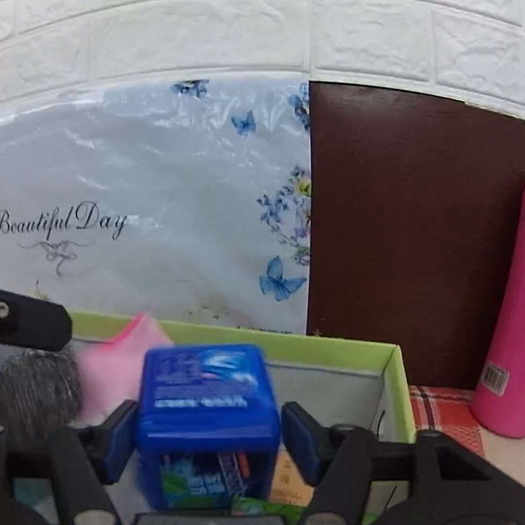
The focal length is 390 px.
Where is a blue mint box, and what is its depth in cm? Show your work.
Position in the image: (209, 429)
Endpoints: (137, 429), (280, 424)
Apparent size = √((280 - 137)² + (429 - 424)²) = 143 px
Physical size ≈ 4.5 cm
Depth = focal length · physical size / apparent size = 390 · 4.5 / 143 = 12.3 cm
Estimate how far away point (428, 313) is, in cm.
28.9
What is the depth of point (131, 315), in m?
0.369
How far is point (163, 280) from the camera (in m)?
0.345
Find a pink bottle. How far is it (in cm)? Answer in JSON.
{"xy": [520, 403], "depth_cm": 21.5}
